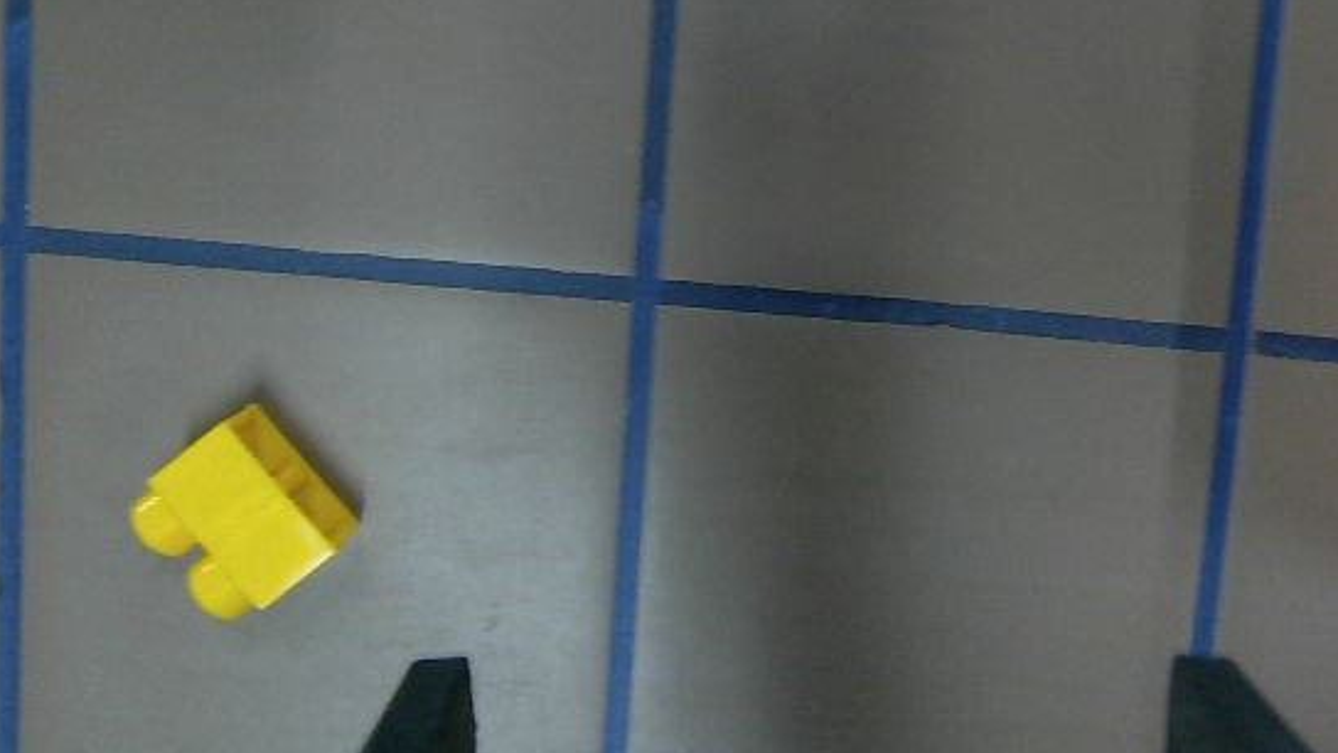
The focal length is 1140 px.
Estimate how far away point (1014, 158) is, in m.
0.451
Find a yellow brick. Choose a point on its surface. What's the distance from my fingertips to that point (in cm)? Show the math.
Where the fingertips would meet: at (827, 674), depth ≈ 16.0 cm
Yellow brick: at (239, 515), depth ≈ 41.6 cm
Forward = object depth - fingertip depth = 41.6 - 16.0 = 25.6 cm
Right of the fingertips ≈ -19.5 cm
Down from the fingertips ≈ 3.4 cm
Straight-line distance = √(forward² + right² + down²) = √(25.6² + (-19.5)² + 3.4²) = 32.4 cm
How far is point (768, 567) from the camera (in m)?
0.461
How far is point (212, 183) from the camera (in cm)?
43.4
